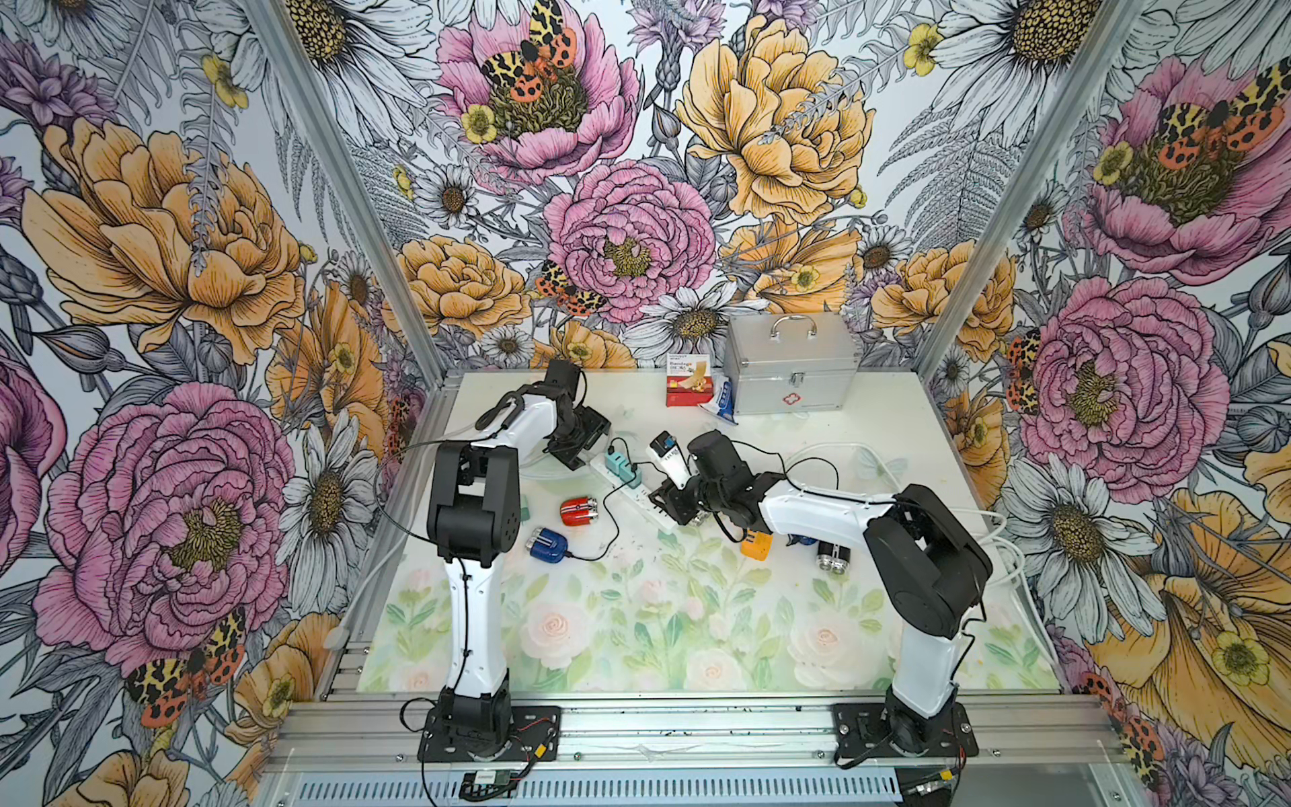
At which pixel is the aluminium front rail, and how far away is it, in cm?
(403, 734), 75.2 cm
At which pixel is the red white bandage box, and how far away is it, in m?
(689, 380), 1.169 m
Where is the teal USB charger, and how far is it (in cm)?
(616, 464), 98.8 cm
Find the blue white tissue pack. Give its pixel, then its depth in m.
(721, 405), 1.126 m
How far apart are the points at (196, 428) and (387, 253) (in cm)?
51.1
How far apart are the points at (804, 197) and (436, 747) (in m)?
1.088
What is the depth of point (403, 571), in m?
0.926
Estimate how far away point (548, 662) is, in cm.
82.5
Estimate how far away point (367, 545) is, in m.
0.993
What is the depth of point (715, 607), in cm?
87.9
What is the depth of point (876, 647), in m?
0.839
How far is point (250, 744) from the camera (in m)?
0.707
